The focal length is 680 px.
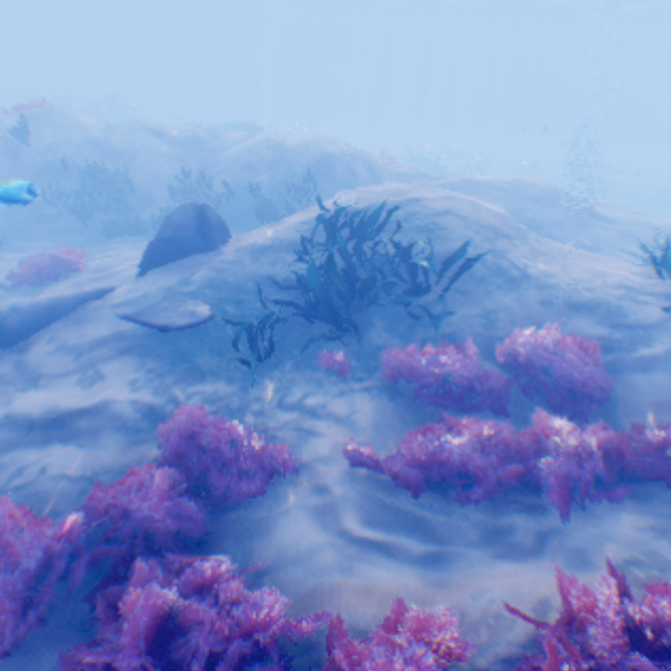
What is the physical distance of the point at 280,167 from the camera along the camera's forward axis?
19265 mm

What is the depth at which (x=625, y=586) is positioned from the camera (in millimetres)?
5621

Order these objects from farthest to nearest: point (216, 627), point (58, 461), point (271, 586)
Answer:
point (58, 461), point (271, 586), point (216, 627)

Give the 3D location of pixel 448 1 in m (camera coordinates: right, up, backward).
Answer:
(10.75, 32.15, -61.64)

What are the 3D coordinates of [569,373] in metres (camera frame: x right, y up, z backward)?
(2.75, -0.37, -8.47)

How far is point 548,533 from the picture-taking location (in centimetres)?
653

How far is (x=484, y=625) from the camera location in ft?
18.7

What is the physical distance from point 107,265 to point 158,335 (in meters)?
4.12

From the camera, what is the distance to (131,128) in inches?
847

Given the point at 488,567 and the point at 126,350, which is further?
the point at 126,350

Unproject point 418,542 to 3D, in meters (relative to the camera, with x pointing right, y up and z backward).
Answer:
(0.70, -1.75, -6.46)

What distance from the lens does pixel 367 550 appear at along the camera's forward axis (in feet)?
20.9

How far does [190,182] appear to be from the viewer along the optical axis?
771 inches

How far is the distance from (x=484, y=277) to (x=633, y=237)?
10.8 meters

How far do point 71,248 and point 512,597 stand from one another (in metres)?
11.2

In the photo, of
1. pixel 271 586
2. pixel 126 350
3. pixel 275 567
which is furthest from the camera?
pixel 126 350

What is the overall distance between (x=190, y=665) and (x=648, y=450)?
479 centimetres

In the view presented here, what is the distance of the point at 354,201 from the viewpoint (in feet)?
39.9

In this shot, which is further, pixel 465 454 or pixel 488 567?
pixel 465 454

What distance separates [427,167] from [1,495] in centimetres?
3670

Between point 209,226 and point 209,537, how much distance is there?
656cm

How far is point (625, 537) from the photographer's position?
643cm
